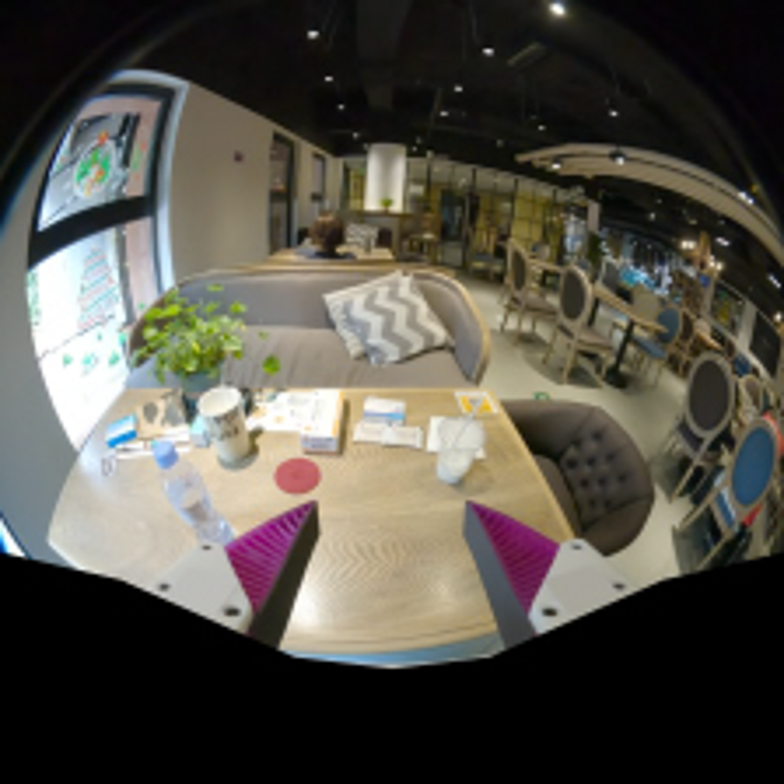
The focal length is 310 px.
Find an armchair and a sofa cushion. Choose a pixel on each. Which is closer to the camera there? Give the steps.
Armchair: pixel (589, 463), depth: about 84.1 cm
Sofa cushion: pixel (393, 320), depth: about 137.6 cm
Depths: 84.1 < 137.6
Closer to the camera: armchair
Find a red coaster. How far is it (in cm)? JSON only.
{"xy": [299, 474], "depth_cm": 55.3}
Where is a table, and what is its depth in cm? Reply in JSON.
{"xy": [386, 526], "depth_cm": 47.8}
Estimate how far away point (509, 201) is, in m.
5.066
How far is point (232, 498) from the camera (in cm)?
48.1
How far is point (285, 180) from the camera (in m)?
3.434
